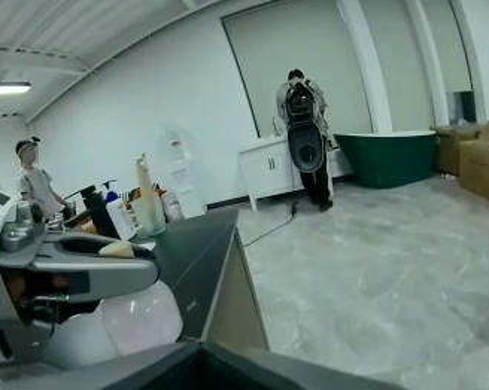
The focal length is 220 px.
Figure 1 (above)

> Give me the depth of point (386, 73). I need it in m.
Approximately 2.64 meters.
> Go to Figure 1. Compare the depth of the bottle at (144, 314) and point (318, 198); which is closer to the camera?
The bottle at (144, 314).
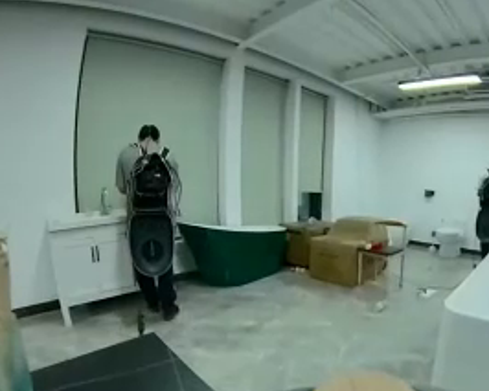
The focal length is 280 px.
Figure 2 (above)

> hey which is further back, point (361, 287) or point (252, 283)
Point (252, 283).
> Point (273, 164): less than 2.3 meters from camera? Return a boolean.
False
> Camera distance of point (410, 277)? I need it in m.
Approximately 2.53 meters.
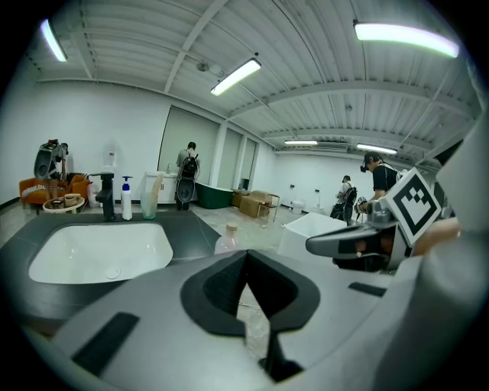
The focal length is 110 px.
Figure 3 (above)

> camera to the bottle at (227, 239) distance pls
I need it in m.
Approximately 0.28 meters.
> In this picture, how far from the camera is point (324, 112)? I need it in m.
Approximately 1.98 meters.
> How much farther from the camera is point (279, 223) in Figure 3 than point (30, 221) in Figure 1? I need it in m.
2.65 meters.
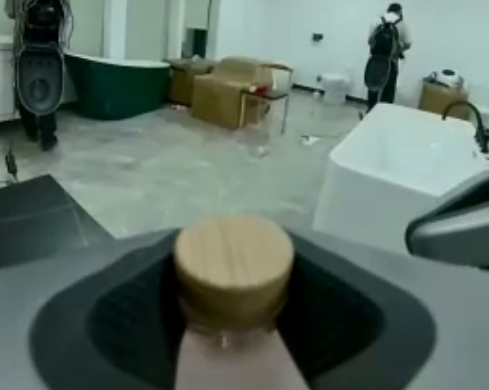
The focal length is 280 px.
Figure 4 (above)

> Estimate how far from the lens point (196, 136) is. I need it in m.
Approximately 2.48 meters.
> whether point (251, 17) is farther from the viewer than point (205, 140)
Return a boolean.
True
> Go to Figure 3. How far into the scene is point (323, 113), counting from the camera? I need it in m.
Approximately 2.03 meters.
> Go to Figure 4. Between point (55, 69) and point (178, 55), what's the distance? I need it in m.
Approximately 2.19 meters.
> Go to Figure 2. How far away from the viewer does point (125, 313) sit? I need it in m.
Approximately 2.22 meters.
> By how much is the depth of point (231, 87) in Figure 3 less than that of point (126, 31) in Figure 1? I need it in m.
0.58 meters.
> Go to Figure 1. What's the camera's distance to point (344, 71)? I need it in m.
Approximately 2.75 meters.
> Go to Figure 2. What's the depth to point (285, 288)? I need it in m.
Approximately 2.55 meters.
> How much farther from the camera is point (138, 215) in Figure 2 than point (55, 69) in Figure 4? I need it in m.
0.53 meters.
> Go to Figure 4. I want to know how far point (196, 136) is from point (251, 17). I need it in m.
Approximately 2.96 meters.
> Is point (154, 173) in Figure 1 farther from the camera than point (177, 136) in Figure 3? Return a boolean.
True
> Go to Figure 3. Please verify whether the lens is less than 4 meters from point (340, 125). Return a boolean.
True
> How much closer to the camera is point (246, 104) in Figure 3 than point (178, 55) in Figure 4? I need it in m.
0.90 meters.
